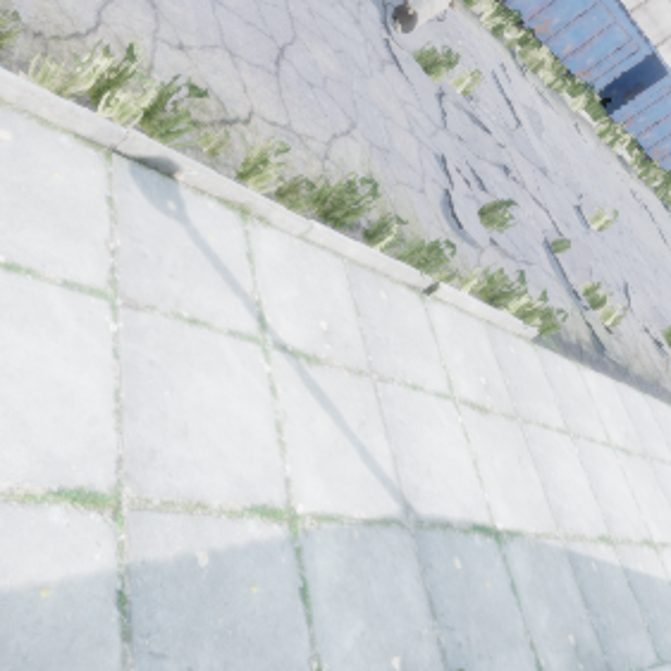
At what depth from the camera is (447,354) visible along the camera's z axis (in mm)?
6355

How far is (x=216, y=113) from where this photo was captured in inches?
214

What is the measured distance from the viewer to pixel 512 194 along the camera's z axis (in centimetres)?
1011

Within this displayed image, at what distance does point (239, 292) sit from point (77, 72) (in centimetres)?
153

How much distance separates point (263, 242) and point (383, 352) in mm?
1201

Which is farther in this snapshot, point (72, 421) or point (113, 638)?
point (72, 421)

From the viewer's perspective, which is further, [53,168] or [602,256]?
[602,256]

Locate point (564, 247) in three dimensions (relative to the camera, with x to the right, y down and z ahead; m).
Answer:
(3.16, -1.23, 10.15)

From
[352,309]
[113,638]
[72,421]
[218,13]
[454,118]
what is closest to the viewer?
[113,638]

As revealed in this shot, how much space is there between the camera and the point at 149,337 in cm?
401

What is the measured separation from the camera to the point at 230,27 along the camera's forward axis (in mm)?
6249

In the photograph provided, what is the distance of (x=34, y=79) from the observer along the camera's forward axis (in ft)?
13.7

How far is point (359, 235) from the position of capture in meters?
6.20

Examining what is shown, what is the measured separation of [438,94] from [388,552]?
695 cm

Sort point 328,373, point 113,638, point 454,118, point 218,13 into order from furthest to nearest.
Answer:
point 454,118
point 218,13
point 328,373
point 113,638

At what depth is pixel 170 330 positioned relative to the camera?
4146 mm

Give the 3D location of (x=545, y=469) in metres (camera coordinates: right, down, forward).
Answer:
(1.82, 1.10, 6.70)

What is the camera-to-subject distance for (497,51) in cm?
1457

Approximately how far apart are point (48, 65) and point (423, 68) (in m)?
6.59

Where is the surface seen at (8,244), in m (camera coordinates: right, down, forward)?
(-1.46, -0.44, 3.64)

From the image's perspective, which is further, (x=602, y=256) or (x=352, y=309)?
(x=602, y=256)

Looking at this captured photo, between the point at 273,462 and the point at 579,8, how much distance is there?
56.7 ft

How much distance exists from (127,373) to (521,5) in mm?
16706
